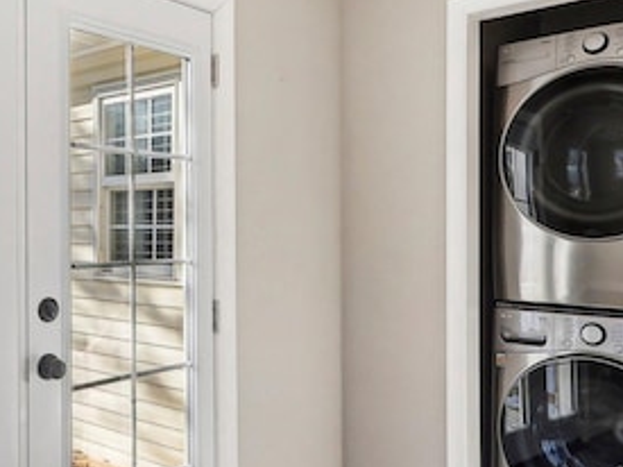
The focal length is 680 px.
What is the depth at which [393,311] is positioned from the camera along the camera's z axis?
2906 mm

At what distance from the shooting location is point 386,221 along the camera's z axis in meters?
2.92

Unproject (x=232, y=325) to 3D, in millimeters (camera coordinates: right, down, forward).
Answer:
(-281, 316, 2351)

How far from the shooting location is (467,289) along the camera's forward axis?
2755 mm

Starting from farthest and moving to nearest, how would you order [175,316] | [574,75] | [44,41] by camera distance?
[574,75]
[175,316]
[44,41]

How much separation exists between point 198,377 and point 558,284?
1.34 m

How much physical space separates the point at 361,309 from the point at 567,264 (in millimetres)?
770

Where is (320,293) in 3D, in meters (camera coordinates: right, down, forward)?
(0.02, 0.25, 2.87)

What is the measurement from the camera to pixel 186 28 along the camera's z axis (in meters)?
2.17

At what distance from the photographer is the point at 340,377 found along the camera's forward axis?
301 cm

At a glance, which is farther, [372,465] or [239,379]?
[372,465]

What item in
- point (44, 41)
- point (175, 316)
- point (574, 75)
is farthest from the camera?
point (574, 75)

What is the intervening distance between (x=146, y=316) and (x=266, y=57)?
3.58 feet

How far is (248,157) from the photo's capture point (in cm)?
246

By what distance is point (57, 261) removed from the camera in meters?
1.74

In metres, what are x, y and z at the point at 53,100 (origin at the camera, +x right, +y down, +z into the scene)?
(-0.68, -0.35, 1.72)

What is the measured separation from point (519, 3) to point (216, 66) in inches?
44.5

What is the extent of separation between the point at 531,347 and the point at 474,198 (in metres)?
0.59

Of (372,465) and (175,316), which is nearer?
(175,316)

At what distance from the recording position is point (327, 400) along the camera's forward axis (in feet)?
9.56

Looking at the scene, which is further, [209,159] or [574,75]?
[574,75]

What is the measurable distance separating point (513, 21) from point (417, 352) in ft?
4.47

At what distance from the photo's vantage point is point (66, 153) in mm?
1752
